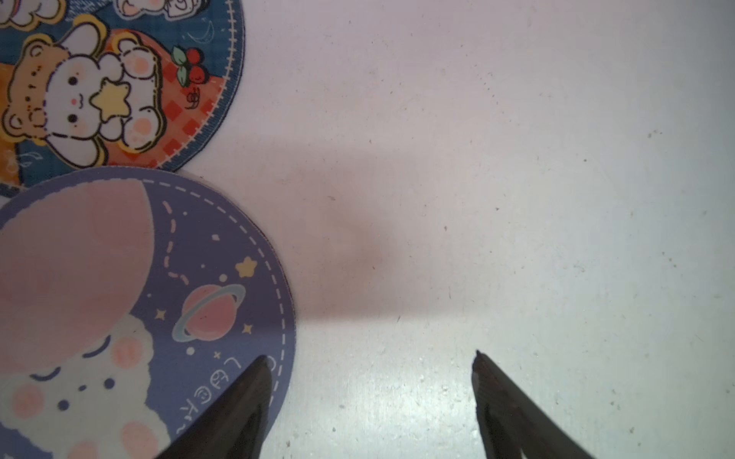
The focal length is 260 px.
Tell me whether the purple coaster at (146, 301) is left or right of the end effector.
left
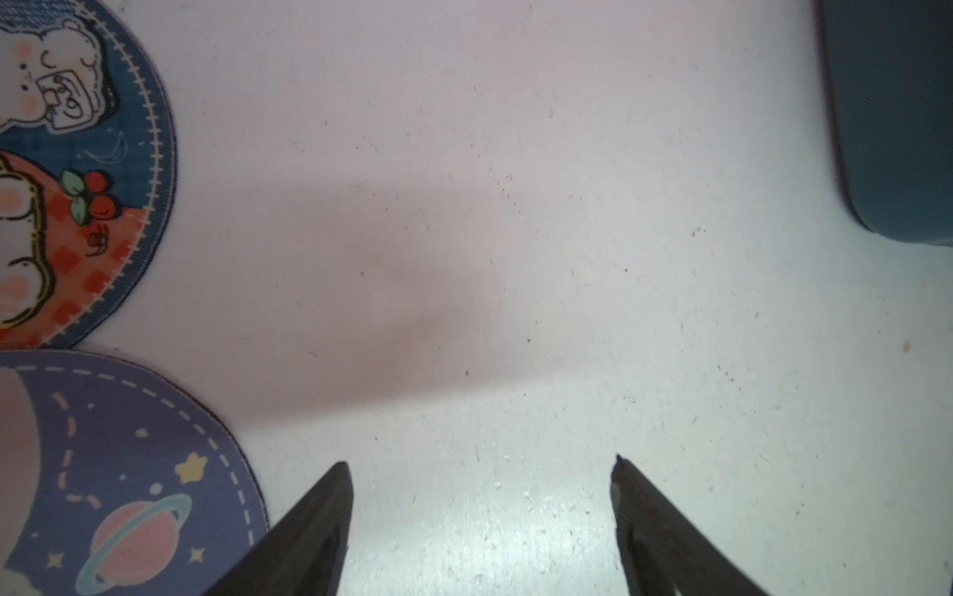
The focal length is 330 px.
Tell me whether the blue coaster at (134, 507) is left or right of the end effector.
left
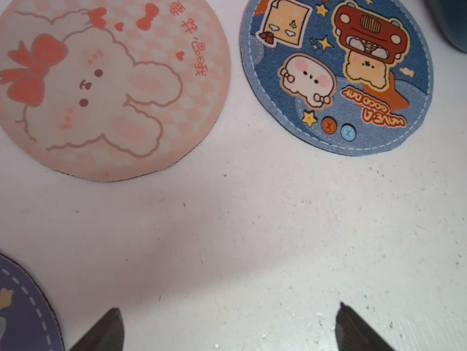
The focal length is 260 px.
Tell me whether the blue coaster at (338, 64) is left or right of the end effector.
right
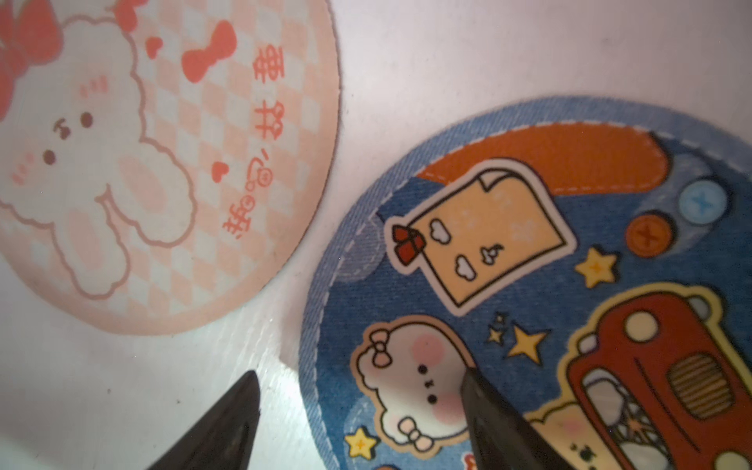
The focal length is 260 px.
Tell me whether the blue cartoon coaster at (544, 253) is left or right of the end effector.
right
